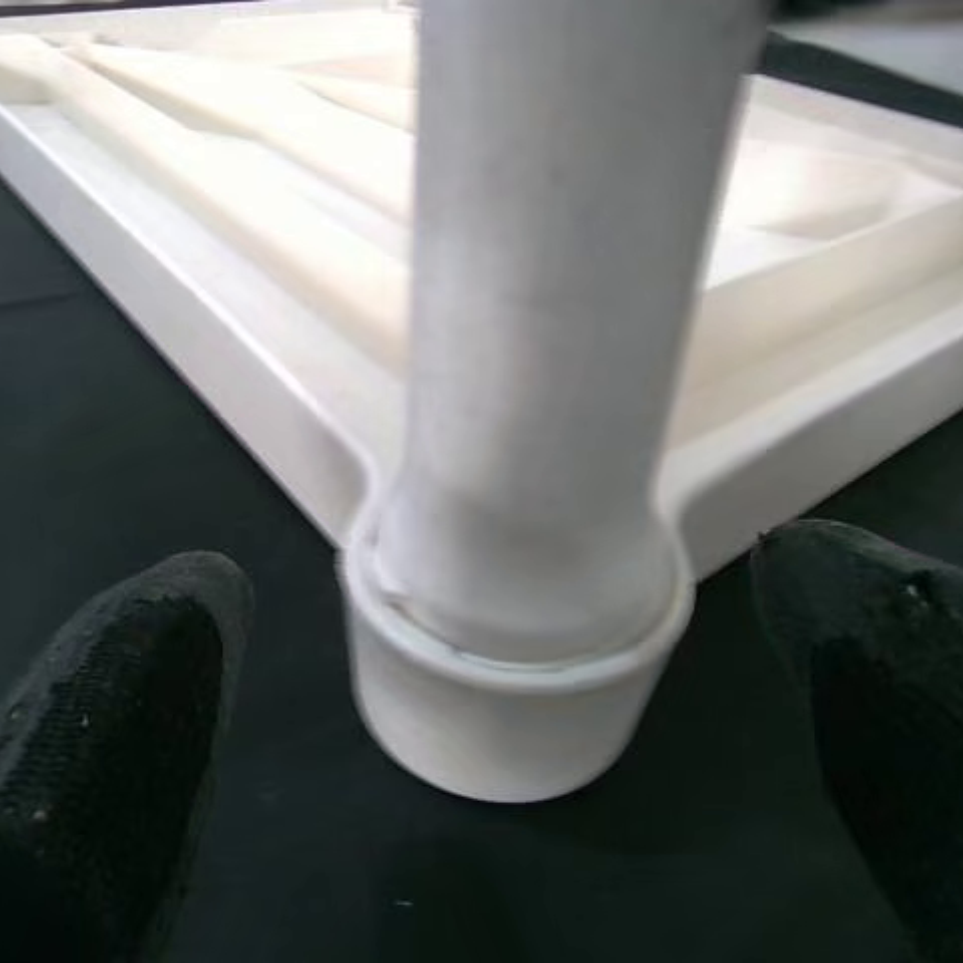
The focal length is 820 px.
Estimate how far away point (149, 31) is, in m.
0.408
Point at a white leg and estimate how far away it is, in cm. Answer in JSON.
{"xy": [518, 580], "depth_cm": 10.3}
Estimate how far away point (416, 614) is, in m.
0.112
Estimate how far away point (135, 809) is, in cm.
6.8
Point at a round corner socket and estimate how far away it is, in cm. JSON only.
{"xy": [488, 731], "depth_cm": 11.8}
